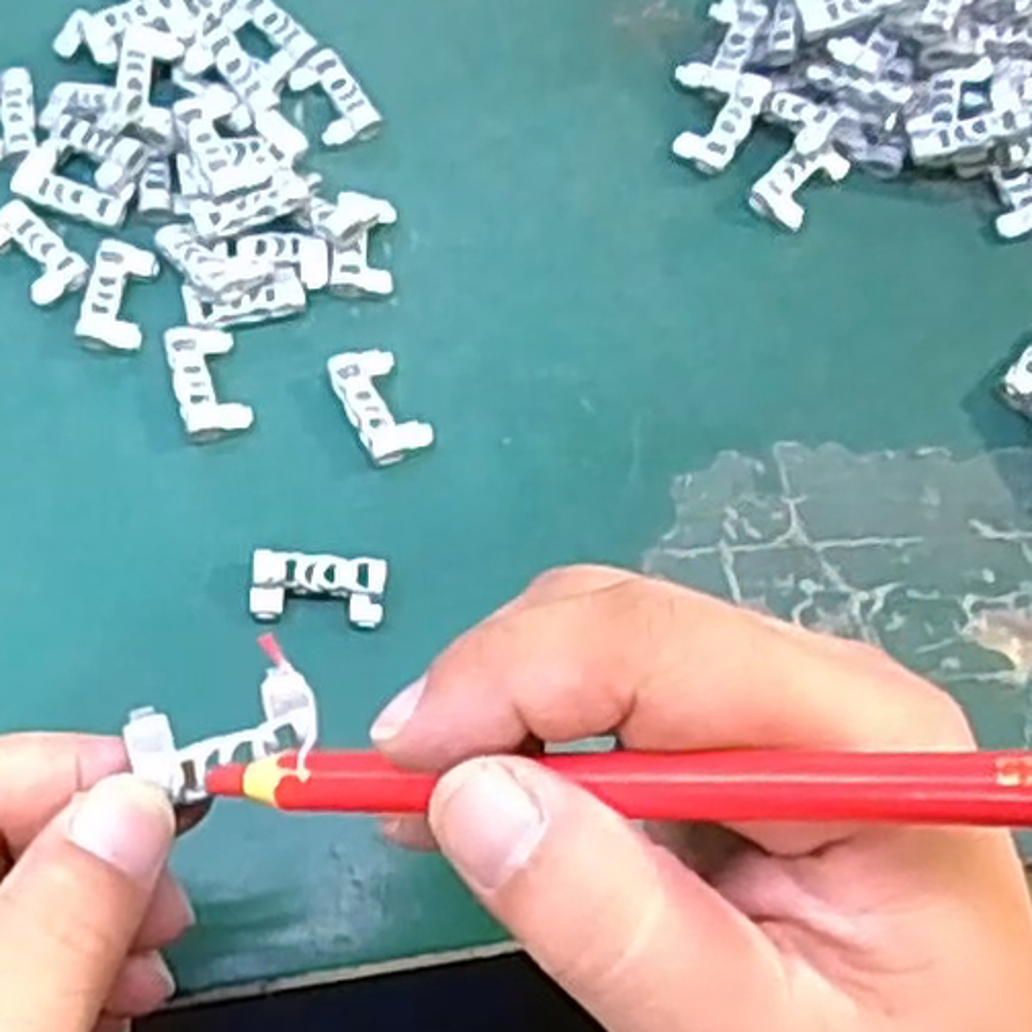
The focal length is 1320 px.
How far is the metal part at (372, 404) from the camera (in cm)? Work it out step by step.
Endpoints: (351, 351), (407, 457)
Actual span ≈ 3.0 cm
Span in pixels = √((407 - 351)² + (457 - 351)²) = 120 px
Depth = focal length × actual span / span in pixels = 1320 × 3.0 / 120 = 33.0 cm
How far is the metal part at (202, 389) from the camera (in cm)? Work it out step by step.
Endpoints: (191, 325), (220, 437)
Actual span ≈ 2.9 cm
Span in pixels = √((220 - 191)² + (437 - 325)²) = 116 px
Depth = focal length × actual span / span in pixels = 1320 × 2.9 / 116 = 33.0 cm
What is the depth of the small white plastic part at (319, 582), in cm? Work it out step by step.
Endpoints: (250, 584), (386, 594)
Actual span ≈ 3.1 cm
Span in pixels = √((386 - 250)² + (594 - 584)²) = 136 px
Depth = focal length × actual span / span in pixels = 1320 × 3.1 / 136 = 30.1 cm
